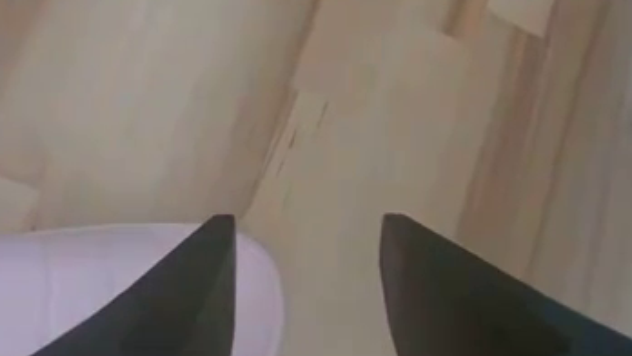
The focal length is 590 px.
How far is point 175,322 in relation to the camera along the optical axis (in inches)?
2.60

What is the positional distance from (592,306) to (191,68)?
0.851 ft

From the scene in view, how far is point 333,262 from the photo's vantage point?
30.0cm

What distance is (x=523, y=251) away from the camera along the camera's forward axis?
1.113 ft

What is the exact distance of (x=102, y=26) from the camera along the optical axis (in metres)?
0.27

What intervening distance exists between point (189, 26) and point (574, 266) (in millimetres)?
251

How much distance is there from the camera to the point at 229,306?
0.300 ft

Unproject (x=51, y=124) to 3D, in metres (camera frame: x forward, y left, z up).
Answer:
(0.257, 0.121, 0.024)

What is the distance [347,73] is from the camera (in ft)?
1.02

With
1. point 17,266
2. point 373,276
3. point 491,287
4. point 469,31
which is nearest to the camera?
point 491,287

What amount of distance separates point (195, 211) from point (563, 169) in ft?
0.70

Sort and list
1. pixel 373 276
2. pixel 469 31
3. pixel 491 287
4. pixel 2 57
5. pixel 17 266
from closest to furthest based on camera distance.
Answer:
pixel 491 287 → pixel 17 266 → pixel 2 57 → pixel 373 276 → pixel 469 31

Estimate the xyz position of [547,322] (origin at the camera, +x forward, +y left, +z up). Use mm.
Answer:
(70, -26, -16)

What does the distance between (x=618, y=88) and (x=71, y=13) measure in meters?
0.32

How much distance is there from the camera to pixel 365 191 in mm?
309

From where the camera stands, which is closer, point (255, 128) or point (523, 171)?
point (255, 128)

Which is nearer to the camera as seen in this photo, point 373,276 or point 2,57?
point 2,57

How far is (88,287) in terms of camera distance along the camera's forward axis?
8.12 inches

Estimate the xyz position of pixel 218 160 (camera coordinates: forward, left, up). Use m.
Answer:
(0.284, 0.048, 0.009)

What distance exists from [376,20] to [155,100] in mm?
128

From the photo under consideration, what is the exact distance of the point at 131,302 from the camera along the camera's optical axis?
7.0 centimetres

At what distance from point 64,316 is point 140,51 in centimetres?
13.2

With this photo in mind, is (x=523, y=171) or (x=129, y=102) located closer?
(x=129, y=102)
